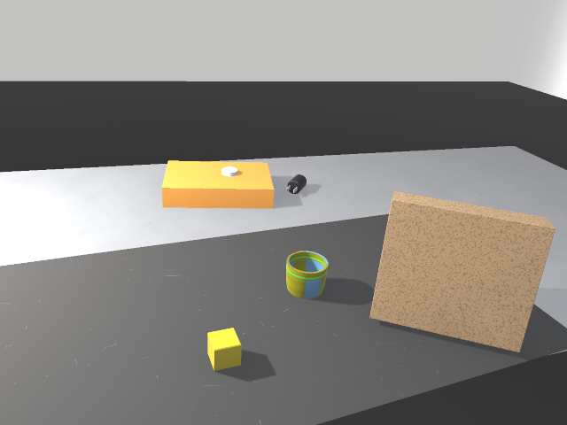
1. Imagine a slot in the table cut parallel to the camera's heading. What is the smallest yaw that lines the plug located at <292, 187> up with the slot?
20 degrees
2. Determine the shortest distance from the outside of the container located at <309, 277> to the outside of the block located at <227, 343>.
11 centimeters
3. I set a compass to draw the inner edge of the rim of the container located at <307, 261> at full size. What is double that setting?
4 centimeters
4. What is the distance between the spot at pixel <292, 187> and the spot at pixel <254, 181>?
8 centimeters
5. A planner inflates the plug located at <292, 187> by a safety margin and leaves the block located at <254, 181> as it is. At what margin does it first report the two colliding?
3 centimeters
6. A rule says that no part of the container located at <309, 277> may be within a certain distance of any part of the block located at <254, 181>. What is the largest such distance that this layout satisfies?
20 centimeters
